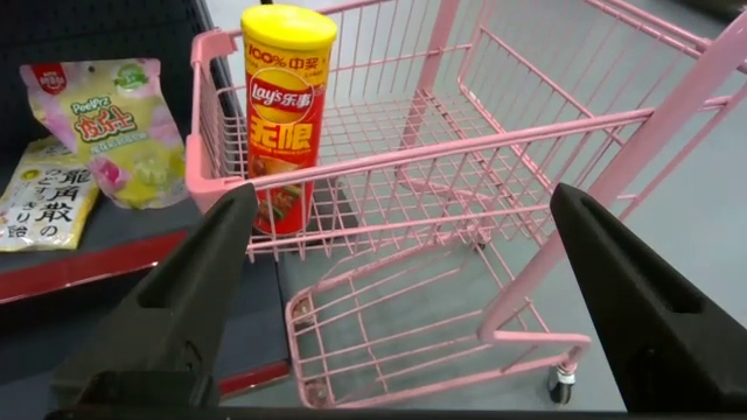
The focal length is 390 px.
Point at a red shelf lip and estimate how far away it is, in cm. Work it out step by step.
Location: (71, 272)
Edge pixels: (89, 252), (96, 280)
Apparent span = sqrt((96 - 89)^2 + (280 - 252)^2) = 29 px
Real span ≈ 4.2 cm
Depth = focal length * real span / apparent span = 390 * 4.2 / 29 = 56.5 cm
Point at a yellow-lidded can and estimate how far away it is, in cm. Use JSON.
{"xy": [288, 33], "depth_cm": 26.4}
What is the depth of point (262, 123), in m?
0.307
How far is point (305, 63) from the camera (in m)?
0.275
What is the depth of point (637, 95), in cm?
164.8
